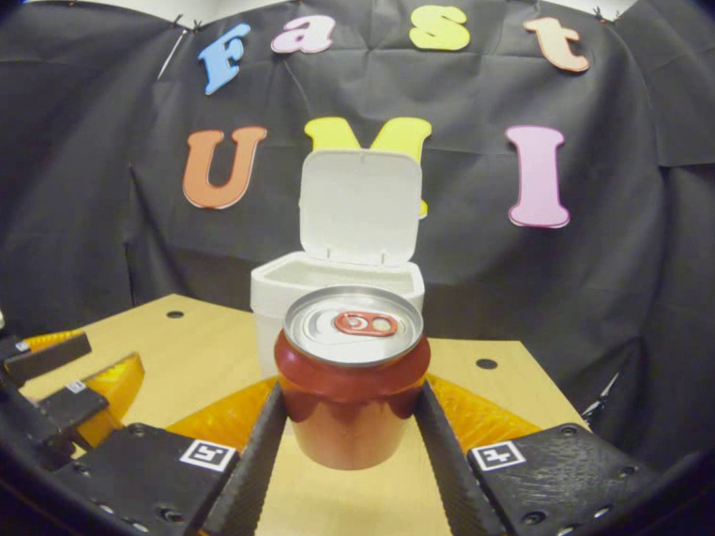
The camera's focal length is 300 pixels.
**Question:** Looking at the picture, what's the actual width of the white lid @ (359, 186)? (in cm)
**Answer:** roughly 19.5 cm

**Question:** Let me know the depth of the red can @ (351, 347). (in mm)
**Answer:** roughly 97 mm

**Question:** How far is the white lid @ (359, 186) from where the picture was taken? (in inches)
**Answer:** roughly 18.5 in

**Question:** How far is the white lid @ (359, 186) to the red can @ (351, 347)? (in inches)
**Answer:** roughly 15.8 in

